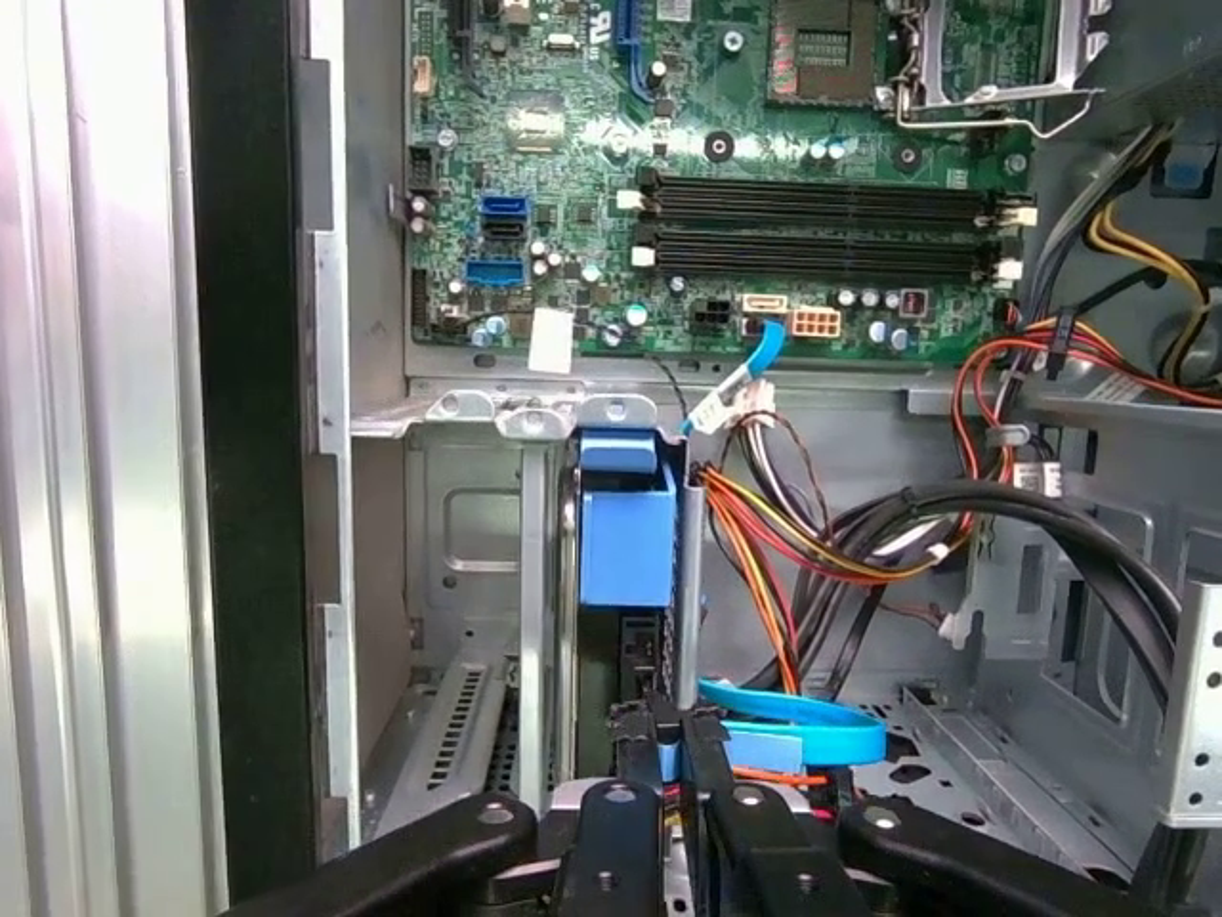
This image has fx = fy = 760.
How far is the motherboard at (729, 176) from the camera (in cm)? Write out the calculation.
Actual size ≈ 24.3 cm
Edges: (408, 168), (1026, 185)
Size in pixels = sqrt((1026 - 408)^2 + (185 - 168)^2) = 618 px
Distance from the camera = focal length * actual size / size in pixels = 760 * 24.3 / 618 = 29.9 cm
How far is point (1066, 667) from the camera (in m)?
0.331
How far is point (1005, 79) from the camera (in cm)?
29.0
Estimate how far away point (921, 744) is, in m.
0.300
